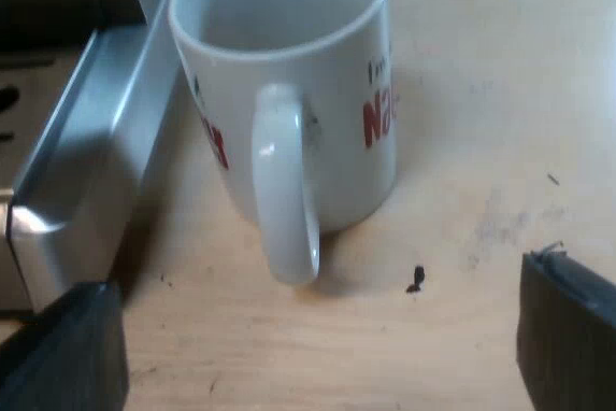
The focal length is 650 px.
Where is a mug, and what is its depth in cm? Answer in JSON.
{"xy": [290, 79], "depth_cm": 22.2}
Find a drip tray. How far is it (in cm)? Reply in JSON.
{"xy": [67, 164], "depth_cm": 25.3}
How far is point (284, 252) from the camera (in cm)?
22.2
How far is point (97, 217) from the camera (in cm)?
25.0
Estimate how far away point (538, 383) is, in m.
0.103
